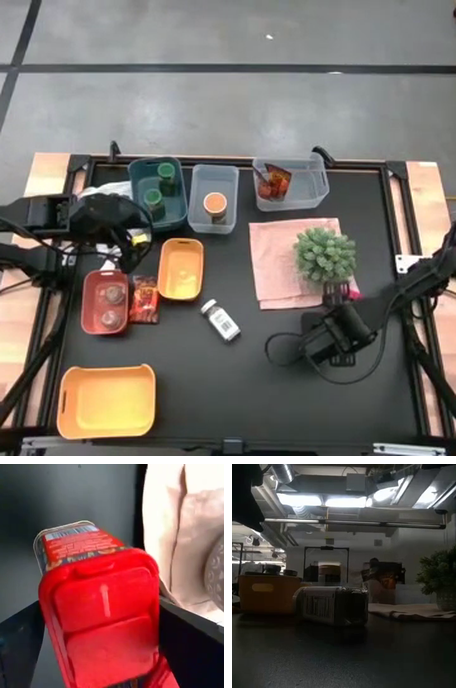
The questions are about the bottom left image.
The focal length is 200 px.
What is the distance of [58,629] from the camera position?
77 mm

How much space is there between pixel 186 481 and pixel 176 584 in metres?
0.084

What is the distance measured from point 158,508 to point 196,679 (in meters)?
0.120

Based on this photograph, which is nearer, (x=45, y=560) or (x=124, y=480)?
(x=45, y=560)

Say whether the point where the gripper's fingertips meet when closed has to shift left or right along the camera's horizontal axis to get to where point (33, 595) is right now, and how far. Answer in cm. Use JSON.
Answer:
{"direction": "left", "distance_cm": 5.4}

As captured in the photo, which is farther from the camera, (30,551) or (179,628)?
(30,551)

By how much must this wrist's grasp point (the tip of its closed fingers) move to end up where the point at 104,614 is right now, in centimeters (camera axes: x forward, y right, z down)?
(-2.9, 0.5, -0.4)

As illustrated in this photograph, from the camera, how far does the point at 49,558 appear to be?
0.086 metres

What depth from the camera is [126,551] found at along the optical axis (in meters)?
0.082

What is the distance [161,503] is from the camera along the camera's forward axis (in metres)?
0.159

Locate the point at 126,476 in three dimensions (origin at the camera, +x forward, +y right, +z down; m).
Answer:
(0.146, 0.009, -0.070)

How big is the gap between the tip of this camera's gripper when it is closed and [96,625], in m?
0.029

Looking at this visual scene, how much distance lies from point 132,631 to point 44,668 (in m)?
0.138

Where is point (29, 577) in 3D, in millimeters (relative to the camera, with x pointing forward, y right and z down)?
(146, -63, 1)

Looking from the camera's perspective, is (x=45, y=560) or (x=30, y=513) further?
(x=30, y=513)

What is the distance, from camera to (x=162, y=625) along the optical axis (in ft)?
0.323

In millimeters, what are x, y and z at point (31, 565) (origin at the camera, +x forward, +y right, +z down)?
(144, -60, -8)

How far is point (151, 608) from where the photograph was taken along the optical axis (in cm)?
8.8

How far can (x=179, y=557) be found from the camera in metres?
0.184

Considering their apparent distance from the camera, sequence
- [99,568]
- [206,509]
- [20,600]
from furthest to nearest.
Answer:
[206,509]
[20,600]
[99,568]

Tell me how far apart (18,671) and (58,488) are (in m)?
0.113

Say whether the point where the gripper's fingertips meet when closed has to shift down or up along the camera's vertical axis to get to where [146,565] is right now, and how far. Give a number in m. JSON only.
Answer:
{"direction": "up", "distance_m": 0.023}

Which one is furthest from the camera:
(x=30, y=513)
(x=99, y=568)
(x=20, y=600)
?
(x=20, y=600)

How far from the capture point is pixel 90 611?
7.8 cm

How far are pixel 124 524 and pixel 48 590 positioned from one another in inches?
4.09

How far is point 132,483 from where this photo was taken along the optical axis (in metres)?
0.149
